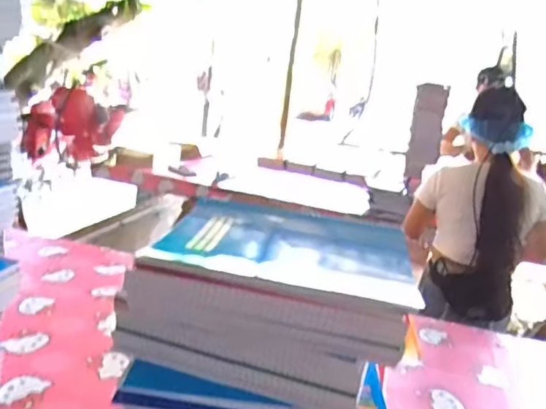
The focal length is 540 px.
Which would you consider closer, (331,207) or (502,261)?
(502,261)

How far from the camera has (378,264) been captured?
521 mm

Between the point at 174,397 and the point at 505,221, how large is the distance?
1422mm

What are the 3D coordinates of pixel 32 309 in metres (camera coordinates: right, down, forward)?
(-0.479, 0.209, 1.076)

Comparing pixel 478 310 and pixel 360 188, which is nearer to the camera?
pixel 478 310

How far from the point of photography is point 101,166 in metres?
2.518

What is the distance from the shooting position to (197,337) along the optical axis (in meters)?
0.502

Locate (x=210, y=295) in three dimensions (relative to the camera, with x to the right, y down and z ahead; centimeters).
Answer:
(-5.5, 8.0, 47.5)

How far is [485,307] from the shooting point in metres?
1.685

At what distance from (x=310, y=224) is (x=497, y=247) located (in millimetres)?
1283

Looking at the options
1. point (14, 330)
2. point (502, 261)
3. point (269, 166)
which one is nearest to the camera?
point (14, 330)

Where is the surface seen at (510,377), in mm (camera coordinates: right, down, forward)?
(460, 335, 1047)

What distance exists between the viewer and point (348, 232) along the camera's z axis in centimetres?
56.3

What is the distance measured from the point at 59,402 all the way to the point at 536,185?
4.859 feet

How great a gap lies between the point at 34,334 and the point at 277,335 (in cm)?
67.9

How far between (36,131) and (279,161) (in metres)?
1.221

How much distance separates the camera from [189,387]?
0.513 meters

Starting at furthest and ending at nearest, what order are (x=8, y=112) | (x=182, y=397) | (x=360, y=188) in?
(x=360, y=188) → (x=8, y=112) → (x=182, y=397)

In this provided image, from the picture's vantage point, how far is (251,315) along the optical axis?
47.7 centimetres

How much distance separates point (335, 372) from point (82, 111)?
1.688 m

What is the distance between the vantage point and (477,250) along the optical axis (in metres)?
1.648

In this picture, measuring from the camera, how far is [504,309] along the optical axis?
68.37 inches

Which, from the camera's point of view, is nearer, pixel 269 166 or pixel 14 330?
pixel 14 330
